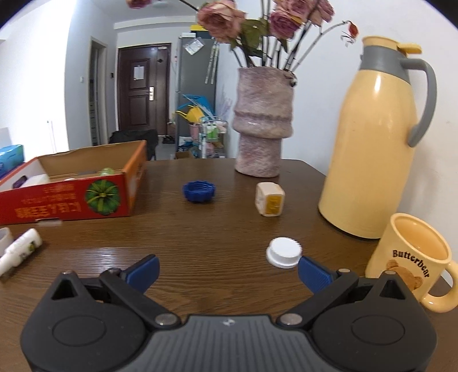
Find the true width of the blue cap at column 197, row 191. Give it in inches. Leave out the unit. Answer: 2.1
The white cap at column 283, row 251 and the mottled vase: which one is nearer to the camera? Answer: white cap
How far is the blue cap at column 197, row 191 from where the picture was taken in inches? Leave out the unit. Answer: 14.5
